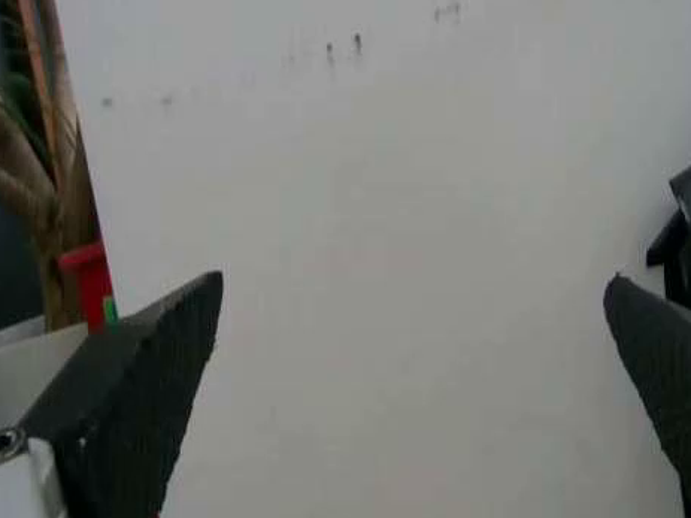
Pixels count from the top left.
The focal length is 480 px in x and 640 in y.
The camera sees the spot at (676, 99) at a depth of 45.7 centimetres.
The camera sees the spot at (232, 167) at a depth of 54.6 centimetres.
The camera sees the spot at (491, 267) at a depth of 50.4 centimetres.
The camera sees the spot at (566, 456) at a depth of 50.6 centimetres.
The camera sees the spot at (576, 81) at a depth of 47.4 centimetres.
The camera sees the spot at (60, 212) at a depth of 96.6 centimetres.
